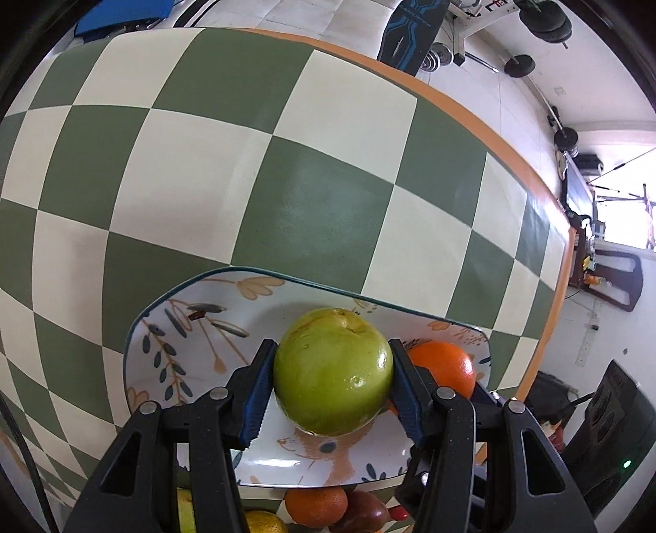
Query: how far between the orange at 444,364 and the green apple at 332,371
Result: 8.5 centimeters.
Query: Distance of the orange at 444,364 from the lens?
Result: 13.4 centimeters.
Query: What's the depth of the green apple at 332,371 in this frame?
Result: 8.8 centimeters.
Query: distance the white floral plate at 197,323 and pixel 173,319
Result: 1.4 centimeters.
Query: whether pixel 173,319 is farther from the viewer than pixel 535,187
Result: No.
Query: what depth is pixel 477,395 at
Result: 14.5 centimeters.
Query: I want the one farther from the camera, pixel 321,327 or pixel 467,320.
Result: Pixel 467,320.
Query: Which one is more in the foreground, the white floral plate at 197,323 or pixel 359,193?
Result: The white floral plate at 197,323.
